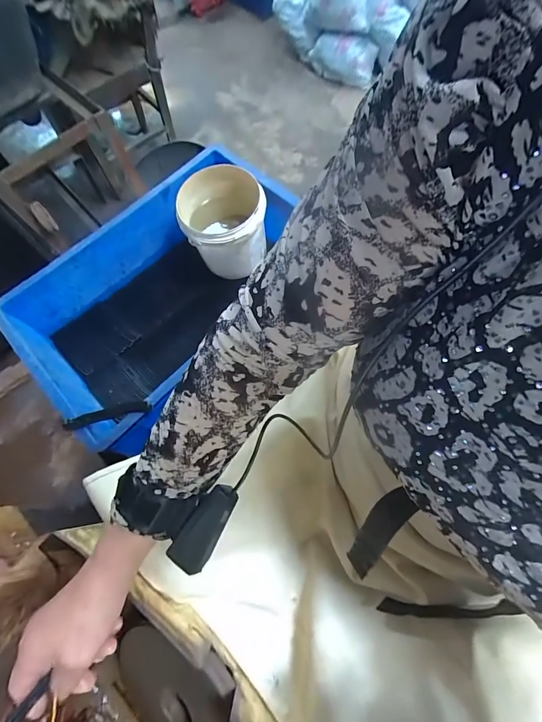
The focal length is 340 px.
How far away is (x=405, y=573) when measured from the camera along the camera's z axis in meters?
0.371

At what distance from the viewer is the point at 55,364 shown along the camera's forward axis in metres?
0.602

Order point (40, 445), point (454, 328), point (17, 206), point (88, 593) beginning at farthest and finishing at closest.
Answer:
1. point (40, 445)
2. point (17, 206)
3. point (88, 593)
4. point (454, 328)

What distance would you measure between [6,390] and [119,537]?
4.612ft

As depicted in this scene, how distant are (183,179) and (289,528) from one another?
0.632m

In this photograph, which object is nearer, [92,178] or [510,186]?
[510,186]

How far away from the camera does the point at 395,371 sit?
0.206 meters

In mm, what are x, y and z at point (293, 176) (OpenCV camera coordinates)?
(118, -969, 1795)

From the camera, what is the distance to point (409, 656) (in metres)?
0.344

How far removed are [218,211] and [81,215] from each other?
100.6 cm

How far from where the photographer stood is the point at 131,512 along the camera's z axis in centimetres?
27.9

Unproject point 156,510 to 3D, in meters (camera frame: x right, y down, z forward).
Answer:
(-0.093, 0.122, 0.278)

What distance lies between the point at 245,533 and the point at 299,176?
1.827m

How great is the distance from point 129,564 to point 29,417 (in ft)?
4.258

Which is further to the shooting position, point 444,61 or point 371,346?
point 371,346

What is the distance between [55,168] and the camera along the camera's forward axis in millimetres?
1466

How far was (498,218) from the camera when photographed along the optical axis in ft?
0.490

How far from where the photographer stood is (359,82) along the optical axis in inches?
84.90

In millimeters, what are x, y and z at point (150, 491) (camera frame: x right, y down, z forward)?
(-97, 105, 277)

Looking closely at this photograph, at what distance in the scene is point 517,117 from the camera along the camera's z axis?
0.405 ft

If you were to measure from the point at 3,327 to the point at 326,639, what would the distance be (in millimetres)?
637

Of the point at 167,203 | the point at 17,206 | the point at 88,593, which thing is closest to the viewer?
the point at 88,593

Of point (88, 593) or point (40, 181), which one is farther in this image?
point (40, 181)
